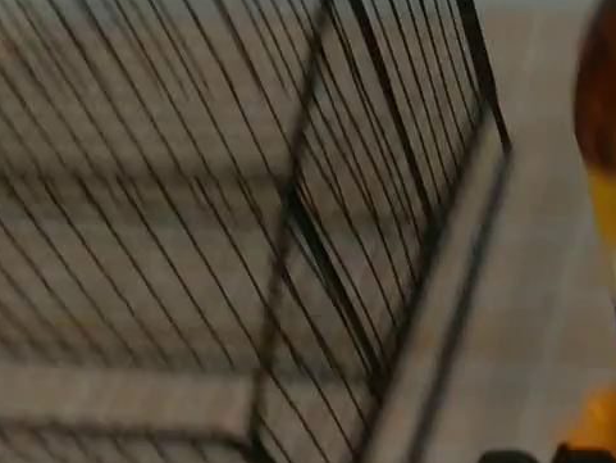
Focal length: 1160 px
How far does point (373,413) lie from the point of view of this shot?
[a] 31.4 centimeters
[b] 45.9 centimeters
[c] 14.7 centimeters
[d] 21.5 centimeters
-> [b]
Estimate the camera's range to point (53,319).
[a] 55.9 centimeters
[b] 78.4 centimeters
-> [a]
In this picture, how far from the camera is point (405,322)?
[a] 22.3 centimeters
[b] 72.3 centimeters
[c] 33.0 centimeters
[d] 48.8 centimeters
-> [d]
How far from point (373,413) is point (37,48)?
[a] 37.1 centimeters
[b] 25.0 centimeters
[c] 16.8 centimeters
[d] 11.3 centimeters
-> [a]
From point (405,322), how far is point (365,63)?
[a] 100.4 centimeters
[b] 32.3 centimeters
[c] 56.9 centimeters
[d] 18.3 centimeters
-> [d]
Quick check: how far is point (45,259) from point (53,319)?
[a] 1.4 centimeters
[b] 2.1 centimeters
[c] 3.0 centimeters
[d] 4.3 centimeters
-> [d]
